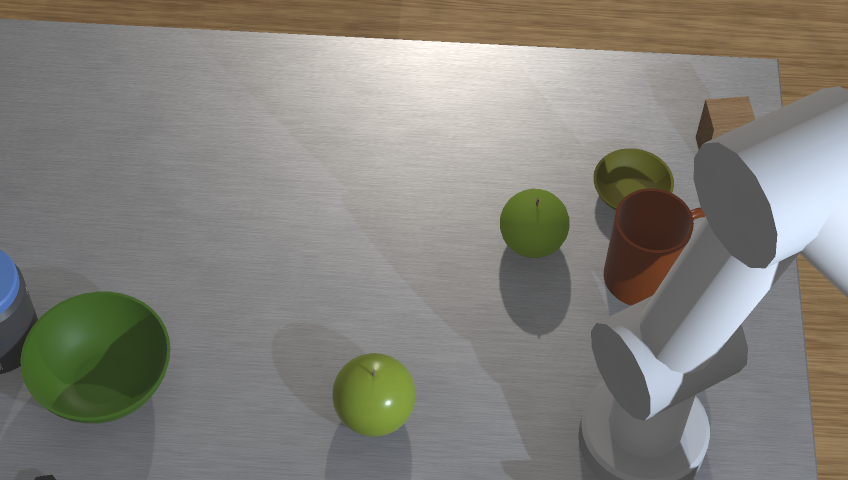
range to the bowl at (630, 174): 1.66 meters
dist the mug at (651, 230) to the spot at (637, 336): 0.31 meters
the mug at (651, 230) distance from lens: 1.59 meters
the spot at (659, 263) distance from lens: 1.51 meters
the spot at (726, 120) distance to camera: 1.63 meters
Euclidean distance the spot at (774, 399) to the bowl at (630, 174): 0.29 meters
